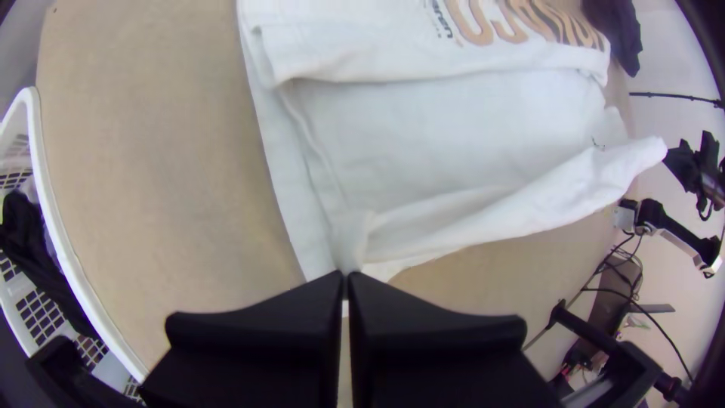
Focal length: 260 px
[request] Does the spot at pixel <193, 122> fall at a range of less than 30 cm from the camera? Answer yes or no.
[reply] yes
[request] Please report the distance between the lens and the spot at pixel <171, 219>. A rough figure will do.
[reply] 17 cm
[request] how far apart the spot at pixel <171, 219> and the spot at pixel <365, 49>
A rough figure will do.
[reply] 21 cm
